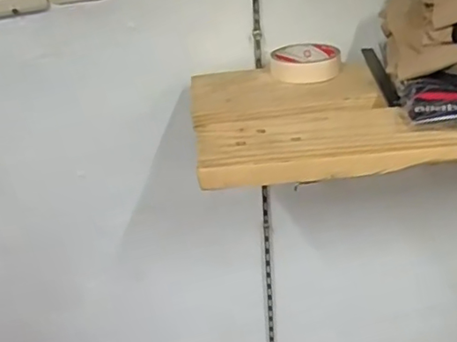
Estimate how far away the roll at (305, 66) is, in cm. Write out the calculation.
Edge pixels: (269, 63), (341, 63)
True span ~ 9.0 cm
Span in pixels = 341 - 269 = 72 px
Focal length ~ 550 px
Distance from the camera = focal length * true span / span in pixels = 550 * 9.0 / 72 = 68.8 cm
